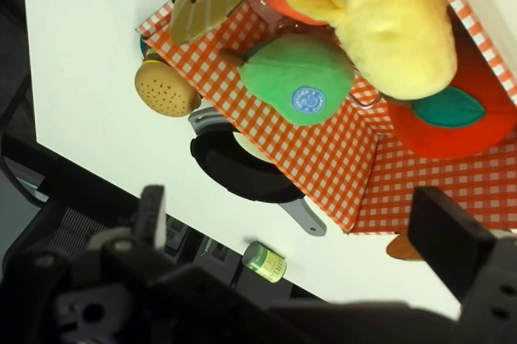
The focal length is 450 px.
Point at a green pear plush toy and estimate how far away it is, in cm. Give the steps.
Position in the image: (296, 68)
Edge pixels: (262, 101), (313, 35)
Size in the image = √((313 - 262)² + (101 - 35)²) = 83 px
Physical size ≈ 5.6 cm
Depth = focal length × physical size / size in the image = 450 × 5.6 / 83 = 30.4 cm
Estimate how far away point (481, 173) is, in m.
0.324
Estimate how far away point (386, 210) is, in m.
0.374
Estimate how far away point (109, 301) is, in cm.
11.4
